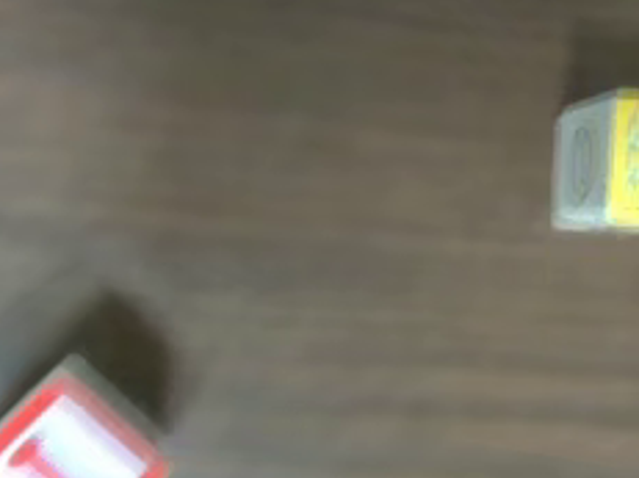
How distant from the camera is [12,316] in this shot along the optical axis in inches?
8.17

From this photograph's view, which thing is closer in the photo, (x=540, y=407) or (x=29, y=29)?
(x=29, y=29)

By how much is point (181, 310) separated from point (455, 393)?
0.070m

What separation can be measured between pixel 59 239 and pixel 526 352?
0.117 m

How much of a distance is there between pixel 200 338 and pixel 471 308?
0.067 metres

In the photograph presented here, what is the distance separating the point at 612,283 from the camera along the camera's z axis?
23.5cm

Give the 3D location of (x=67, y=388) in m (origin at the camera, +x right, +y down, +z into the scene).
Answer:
(-0.048, 0.029, 0.182)

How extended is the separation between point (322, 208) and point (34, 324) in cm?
6.9

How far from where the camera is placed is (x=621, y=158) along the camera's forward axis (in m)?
0.203

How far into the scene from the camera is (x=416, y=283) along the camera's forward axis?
0.224 m

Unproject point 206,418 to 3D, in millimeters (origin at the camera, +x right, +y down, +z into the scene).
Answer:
(-25, 42, 215)

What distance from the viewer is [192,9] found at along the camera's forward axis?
0.215 m

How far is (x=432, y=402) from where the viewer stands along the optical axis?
225 mm

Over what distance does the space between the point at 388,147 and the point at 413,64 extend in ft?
0.073

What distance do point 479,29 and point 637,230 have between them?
6.9cm

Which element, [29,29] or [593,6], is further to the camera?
[593,6]

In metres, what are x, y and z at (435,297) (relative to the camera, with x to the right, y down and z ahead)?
(0.030, 0.015, 0.225)

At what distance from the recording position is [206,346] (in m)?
0.215

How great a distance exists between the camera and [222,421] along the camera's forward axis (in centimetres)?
21.5

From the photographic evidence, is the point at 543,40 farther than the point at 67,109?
Yes

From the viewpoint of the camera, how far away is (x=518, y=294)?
230mm
